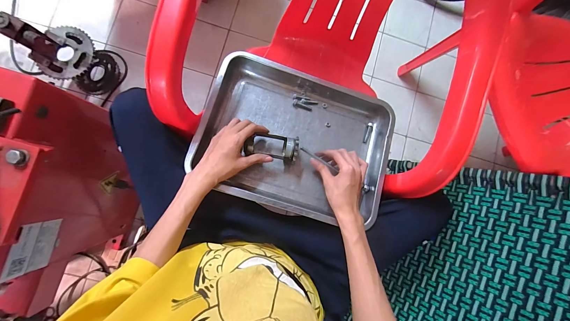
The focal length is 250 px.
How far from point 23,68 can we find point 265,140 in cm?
99.7

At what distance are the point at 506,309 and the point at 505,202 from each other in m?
0.238

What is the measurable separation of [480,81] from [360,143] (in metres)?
0.237

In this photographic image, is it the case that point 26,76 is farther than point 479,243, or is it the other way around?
point 479,243

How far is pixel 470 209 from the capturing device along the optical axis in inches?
26.06

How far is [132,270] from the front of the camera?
34.9cm

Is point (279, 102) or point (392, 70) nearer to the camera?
point (279, 102)

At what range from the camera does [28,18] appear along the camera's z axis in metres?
0.904

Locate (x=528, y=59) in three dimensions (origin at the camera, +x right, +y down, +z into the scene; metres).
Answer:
(0.697, -0.287, 0.710)

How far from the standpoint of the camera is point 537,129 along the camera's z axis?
621mm

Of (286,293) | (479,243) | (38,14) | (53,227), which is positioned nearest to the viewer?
(286,293)

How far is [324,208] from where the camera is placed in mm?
534

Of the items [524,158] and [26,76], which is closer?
[26,76]

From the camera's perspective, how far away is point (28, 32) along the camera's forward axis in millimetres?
645

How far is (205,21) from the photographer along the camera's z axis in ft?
3.208

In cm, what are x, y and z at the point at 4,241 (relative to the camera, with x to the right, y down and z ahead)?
(-41.2, 11.9, 36.5)

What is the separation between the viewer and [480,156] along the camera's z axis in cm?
110.4

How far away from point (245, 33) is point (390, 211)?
875mm

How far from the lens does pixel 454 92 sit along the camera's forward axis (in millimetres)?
432

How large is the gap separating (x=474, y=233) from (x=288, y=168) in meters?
0.514

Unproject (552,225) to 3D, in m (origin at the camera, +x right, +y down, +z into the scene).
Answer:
(0.570, 0.137, 0.530)

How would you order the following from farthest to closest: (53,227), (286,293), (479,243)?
1. (479,243)
2. (53,227)
3. (286,293)

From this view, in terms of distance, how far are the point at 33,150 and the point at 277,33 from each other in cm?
49.5
